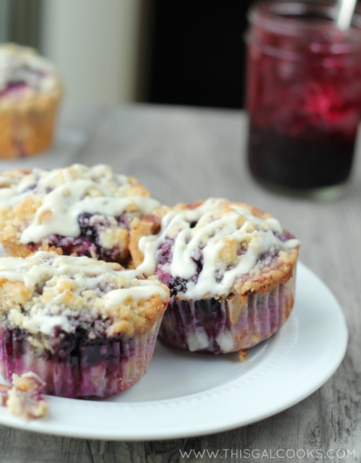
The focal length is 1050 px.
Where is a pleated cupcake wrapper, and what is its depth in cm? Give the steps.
Position in the image: (227, 320)
Edges: (159, 334), (291, 307)
Size in pixels = √((291 − 159)² + (334 − 307)²) = 135 px
Real size ≈ 6.1 cm
Depth = focal length × real size / size in pixels = 1050 × 6.1 / 135 = 47.4 cm
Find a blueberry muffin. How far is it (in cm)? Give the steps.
Position in the image: (218, 272)
Edges: (150, 214), (280, 326)
Size in pixels = √((280 − 150)² + (326 − 214)²) = 172 px
Real size ≈ 7.8 cm
Depth = focal length × real size / size in pixels = 1050 × 7.8 / 172 = 47.6 cm
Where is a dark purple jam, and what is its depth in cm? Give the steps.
Position in the image: (299, 158)
Edges: (248, 153), (351, 163)
Size in pixels = √((351 − 248)² + (163 − 153)²) = 103 px
Real size ≈ 6.8 cm
Depth = focal length × real size / size in pixels = 1050 × 6.8 / 103 = 69.3 cm
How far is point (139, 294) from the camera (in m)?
0.443
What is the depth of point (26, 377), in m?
0.424
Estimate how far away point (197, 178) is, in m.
0.737
